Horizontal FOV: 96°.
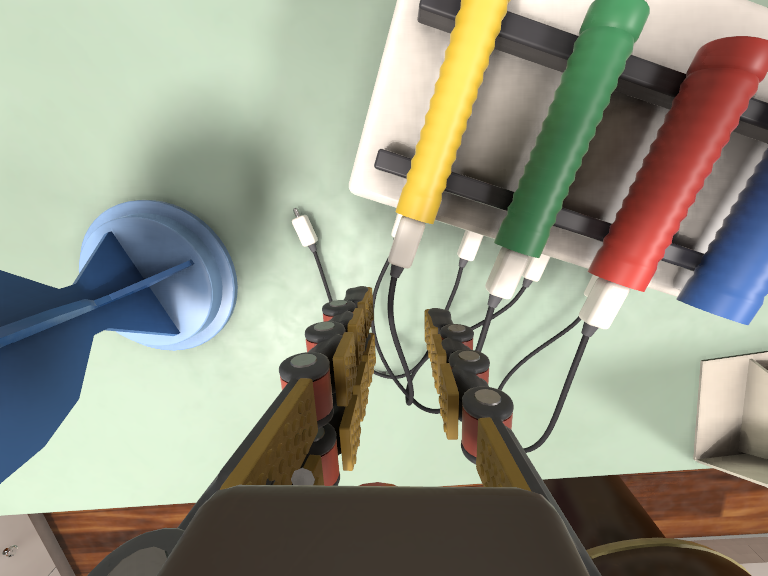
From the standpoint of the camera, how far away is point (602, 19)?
16.5 centimetres

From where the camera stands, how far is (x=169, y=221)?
13.71 inches

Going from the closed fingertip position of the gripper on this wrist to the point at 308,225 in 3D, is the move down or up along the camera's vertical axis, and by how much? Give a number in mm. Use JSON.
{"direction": "up", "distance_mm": 89}

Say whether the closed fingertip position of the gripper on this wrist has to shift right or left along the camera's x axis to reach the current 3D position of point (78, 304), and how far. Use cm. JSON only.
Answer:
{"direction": "left", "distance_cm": 20.4}

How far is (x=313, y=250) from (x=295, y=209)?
1.74 inches

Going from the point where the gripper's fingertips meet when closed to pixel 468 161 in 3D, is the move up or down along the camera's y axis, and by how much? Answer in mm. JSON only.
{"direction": "up", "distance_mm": 108}

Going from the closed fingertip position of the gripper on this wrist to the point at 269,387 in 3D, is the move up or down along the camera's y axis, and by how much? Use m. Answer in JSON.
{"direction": "down", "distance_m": 0.095}

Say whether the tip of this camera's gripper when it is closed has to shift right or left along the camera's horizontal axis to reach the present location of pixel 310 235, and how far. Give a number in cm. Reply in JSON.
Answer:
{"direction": "left", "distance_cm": 8.1}

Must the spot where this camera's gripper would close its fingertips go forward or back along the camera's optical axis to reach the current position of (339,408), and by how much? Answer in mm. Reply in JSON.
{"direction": "back", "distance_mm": 43}

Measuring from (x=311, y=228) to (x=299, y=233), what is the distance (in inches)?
0.52

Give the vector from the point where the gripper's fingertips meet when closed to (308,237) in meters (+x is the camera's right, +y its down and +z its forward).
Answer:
(-0.084, -0.077, 0.181)

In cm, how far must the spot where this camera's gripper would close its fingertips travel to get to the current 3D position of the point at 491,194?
11.0

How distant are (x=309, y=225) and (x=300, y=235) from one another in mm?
14

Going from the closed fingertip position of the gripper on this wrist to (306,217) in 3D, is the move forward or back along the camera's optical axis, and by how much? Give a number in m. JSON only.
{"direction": "forward", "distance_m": 0.181}

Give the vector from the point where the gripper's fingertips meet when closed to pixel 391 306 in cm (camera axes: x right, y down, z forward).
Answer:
(-0.2, -1.4, 5.5)

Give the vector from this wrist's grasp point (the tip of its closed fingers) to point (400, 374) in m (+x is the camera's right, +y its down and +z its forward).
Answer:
(0.012, 0.076, 0.239)

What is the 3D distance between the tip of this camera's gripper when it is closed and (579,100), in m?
0.15

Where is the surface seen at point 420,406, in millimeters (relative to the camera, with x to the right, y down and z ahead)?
(33, 107, 311)

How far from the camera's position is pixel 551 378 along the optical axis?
1.313ft

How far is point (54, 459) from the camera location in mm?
463
